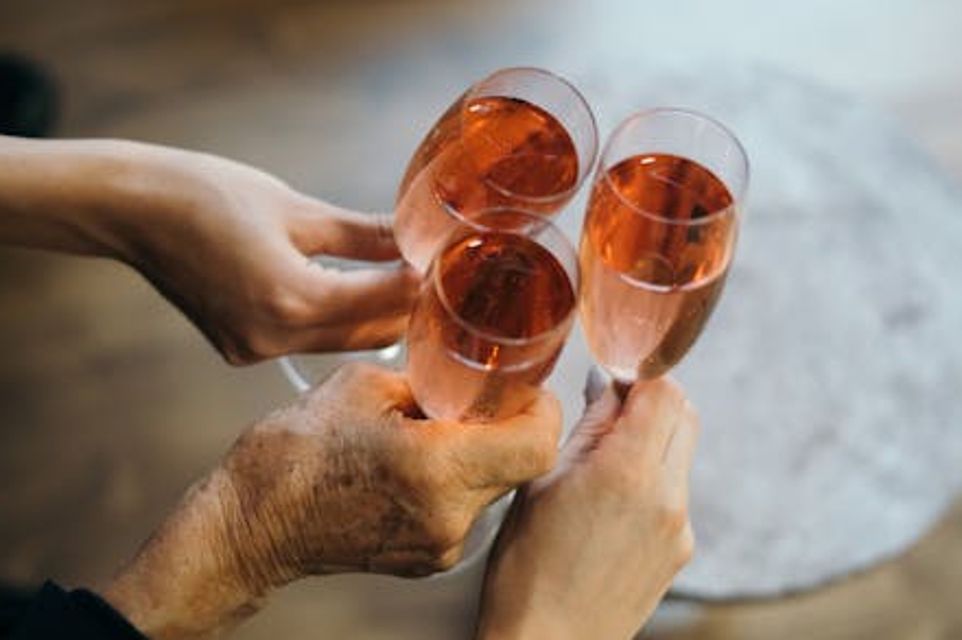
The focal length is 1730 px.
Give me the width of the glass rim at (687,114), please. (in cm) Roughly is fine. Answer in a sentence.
To grasp the glass rim at (687,114), the gripper must open about 5 centimetres.
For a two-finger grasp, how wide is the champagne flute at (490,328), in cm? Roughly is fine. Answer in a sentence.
The real-world width of the champagne flute at (490,328) is close to 5 centimetres.
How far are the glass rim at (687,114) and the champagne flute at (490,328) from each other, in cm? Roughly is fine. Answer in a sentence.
The distance separating the glass rim at (687,114) and the champagne flute at (490,328) is roughly 11 centimetres.
